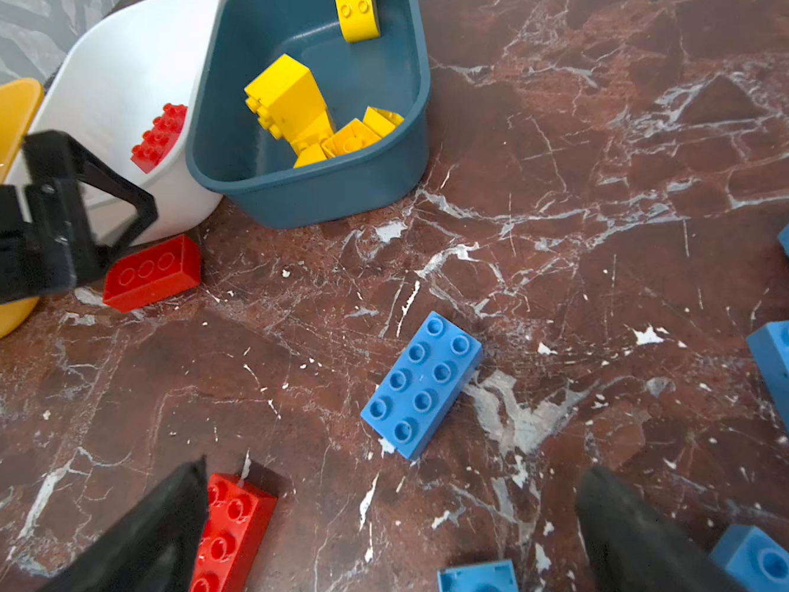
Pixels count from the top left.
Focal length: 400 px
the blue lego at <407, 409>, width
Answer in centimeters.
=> ~3.3 centimeters.
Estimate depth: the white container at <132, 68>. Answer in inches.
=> ~16.6 inches.
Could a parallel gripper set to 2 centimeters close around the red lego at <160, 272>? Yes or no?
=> No.
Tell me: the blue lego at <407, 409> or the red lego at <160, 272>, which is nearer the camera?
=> The blue lego.
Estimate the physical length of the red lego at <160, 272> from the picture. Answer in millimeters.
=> ~71 millimeters.
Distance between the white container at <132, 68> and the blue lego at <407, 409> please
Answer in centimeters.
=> ~44.1 centimeters.
